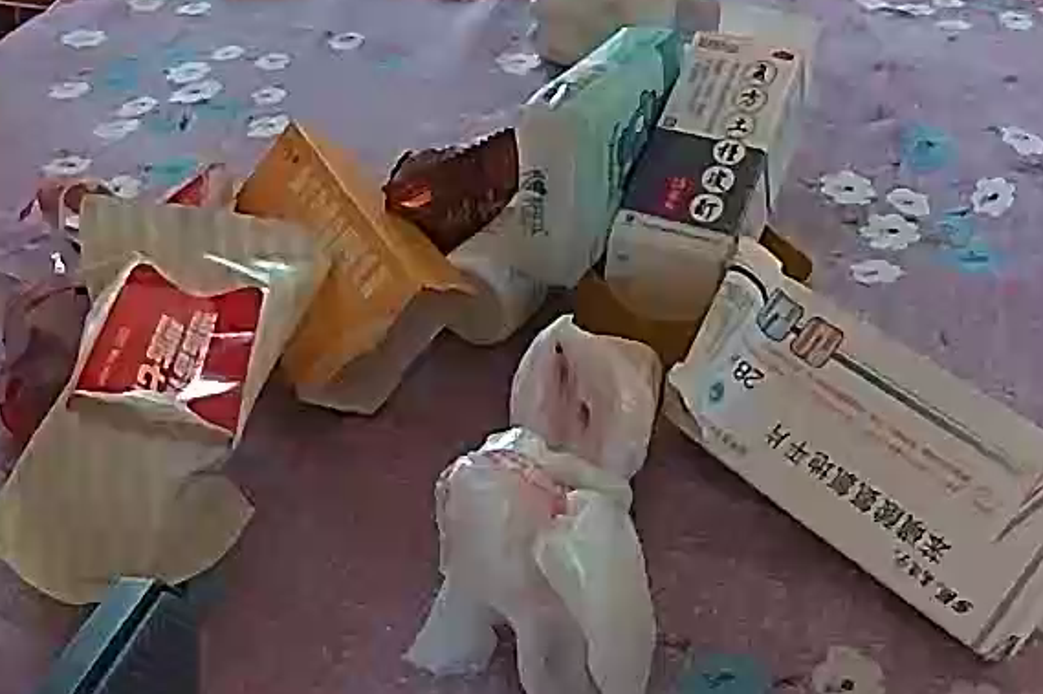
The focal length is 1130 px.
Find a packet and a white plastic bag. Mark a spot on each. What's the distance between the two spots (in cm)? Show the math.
Packet: at (164, 381), depth ≈ 24.5 cm
White plastic bag: at (548, 564), depth ≈ 20.8 cm
Difference across the image ≈ 9.8 cm
Depth difference = 24.5 - 20.8 = 3.7 cm
Straight-line distance = sqrt(difference across the image^2 + depth difference^2) = sqrt(9.8^2 + 3.7^2) = 10.5 cm
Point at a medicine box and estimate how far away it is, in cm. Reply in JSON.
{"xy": [897, 473], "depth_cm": 26.1}
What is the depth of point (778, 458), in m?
0.276
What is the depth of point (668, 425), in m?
0.308
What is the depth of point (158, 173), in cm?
42.2
